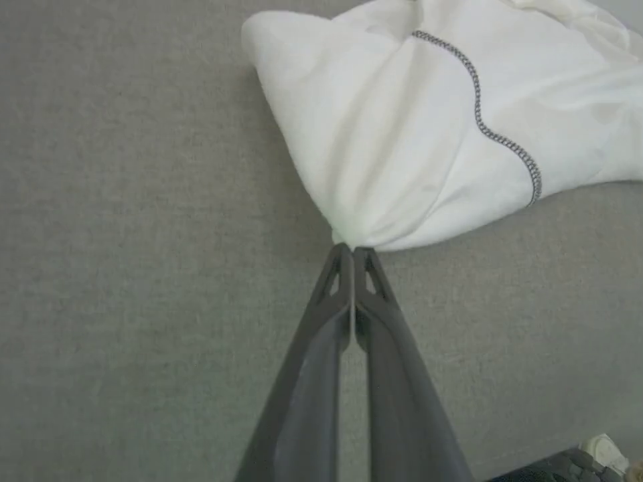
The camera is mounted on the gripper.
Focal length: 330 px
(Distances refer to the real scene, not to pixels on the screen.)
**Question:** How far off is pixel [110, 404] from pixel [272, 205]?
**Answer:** Around 10 cm, point to point.

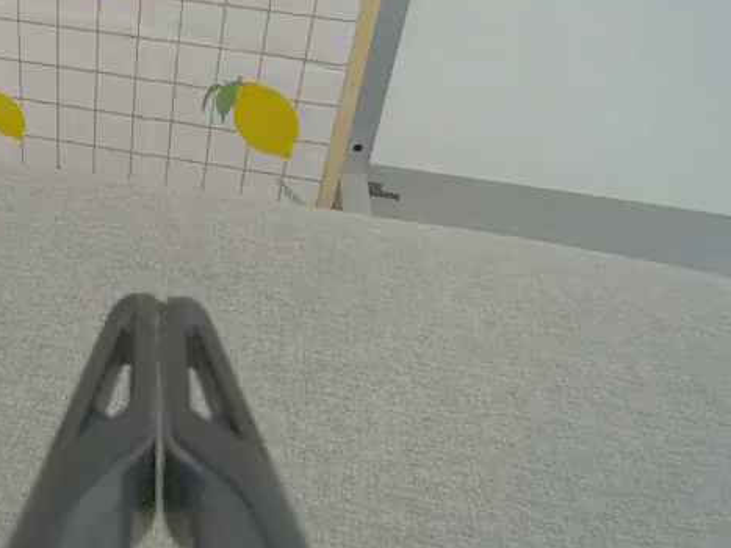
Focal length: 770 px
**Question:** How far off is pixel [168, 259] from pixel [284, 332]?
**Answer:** Around 7 cm, point to point.

